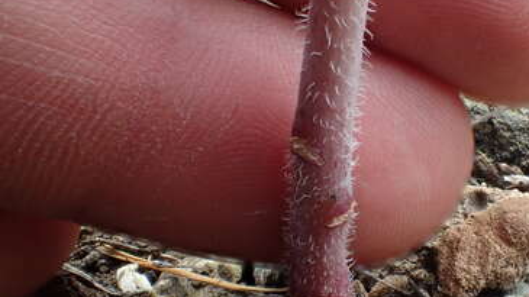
Let me know the depth of the dry twig near (186, 273). Report lengths in inches. Answer: 4.7 inches
Let me know the depth of pixel (318, 116). Report lengths in inches. Answer: 3.7 inches
Let me know the depth of pixel (312, 248). Report lengths in inches. Answer: 3.8 inches
Let me know the depth of pixel (497, 38). Report lengths in inches. Answer: 3.9 inches
Let me know the depth of pixel (525, 277). Report lengths in inches. Answer: 4.6 inches
Length of the straight line joining pixel (497, 38) and the dry twig near (186, 273), in inches? Answer: 1.4 inches
